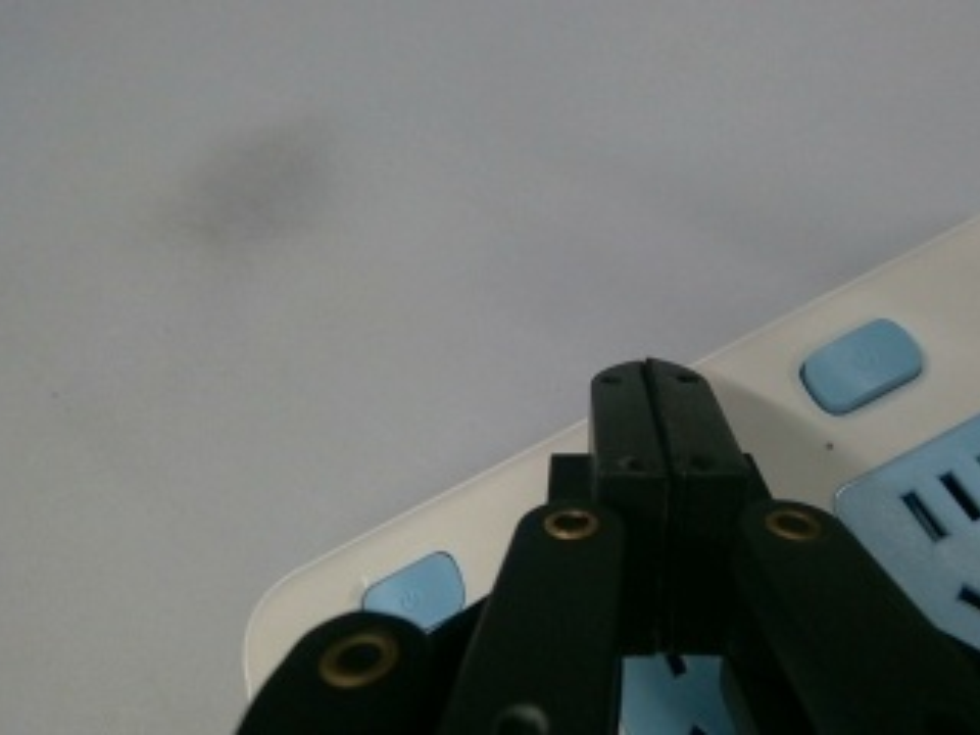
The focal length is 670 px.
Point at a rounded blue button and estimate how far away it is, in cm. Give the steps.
Position in the image: (859, 365)
Endpoints: (808, 394), (911, 339)
Size in the image = sqrt((911 - 808)^2 + (394 - 339)^2) = 117 px
Actual size: about 1.9 cm
Distance = focal length * actual size / size in the image = 670 * 1.9 / 117 = 10.9 cm
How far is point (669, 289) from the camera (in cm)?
15.8
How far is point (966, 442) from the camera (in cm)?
10.1
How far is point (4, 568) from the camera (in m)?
0.169
